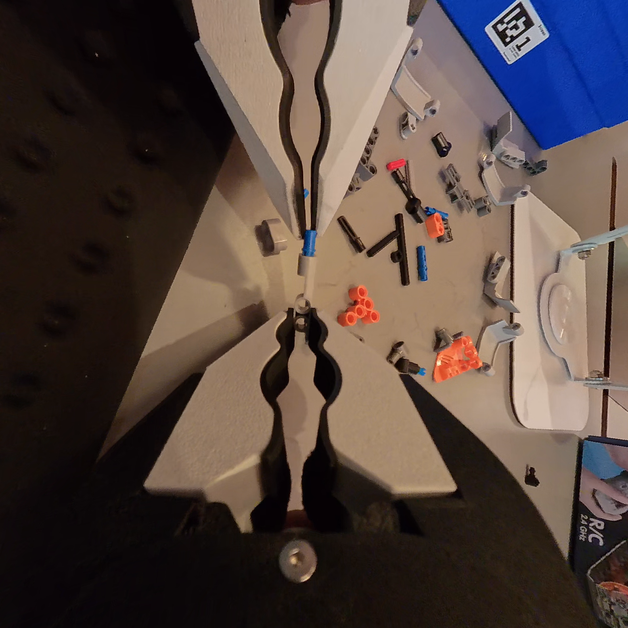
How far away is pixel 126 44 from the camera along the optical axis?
0.116 meters

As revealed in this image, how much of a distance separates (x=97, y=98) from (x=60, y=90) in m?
0.010

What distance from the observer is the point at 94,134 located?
0.105m

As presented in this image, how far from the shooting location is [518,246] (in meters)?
0.308

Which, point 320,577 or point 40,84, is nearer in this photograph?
point 320,577

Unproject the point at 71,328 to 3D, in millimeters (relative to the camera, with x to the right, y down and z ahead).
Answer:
(-74, 5, 93)

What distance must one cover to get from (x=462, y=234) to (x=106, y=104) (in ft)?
0.789

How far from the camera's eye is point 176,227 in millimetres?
119

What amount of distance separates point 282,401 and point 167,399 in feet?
0.256

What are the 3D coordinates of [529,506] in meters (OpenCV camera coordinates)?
(0.041, 0.037, 0.060)

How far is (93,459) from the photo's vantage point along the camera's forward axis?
9.6 cm

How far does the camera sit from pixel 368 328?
0.192m

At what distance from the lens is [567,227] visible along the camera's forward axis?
38.3cm

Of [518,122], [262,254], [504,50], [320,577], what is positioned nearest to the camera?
[320,577]

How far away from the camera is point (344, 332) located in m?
0.113

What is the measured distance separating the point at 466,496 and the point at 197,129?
146mm

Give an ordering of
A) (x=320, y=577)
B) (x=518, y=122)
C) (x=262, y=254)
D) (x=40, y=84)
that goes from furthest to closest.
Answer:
1. (x=518, y=122)
2. (x=262, y=254)
3. (x=40, y=84)
4. (x=320, y=577)

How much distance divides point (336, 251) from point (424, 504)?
0.477 feet

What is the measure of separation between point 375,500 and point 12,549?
0.099m

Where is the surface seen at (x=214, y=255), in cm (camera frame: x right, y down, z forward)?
(-4.5, -2.5, 14.4)

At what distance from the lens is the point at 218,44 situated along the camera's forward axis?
95 mm

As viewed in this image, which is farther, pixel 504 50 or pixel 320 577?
pixel 504 50
